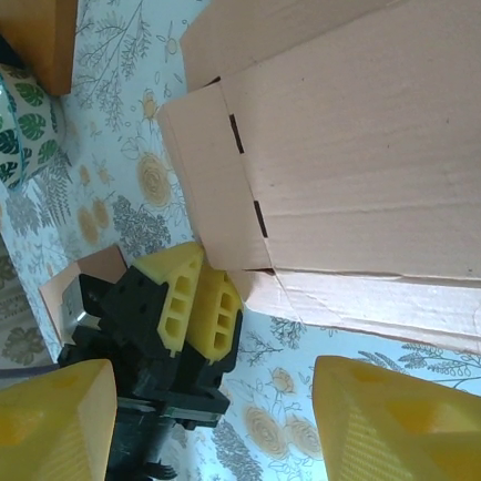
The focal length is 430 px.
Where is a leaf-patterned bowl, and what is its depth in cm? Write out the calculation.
Position in the image: (20, 120)
Endpoints: (7, 66), (33, 176)
Size in pixels = √((33 - 7)² + (176 - 66)²) = 113 px
True size ≈ 9.4 cm
Depth = focal length · true size / size in pixels = 430 · 9.4 / 113 = 35.8 cm
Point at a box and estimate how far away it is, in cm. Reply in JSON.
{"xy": [369, 173], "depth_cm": 16.9}
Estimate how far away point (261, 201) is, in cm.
21.8
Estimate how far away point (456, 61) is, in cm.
13.6
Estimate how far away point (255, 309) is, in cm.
25.9
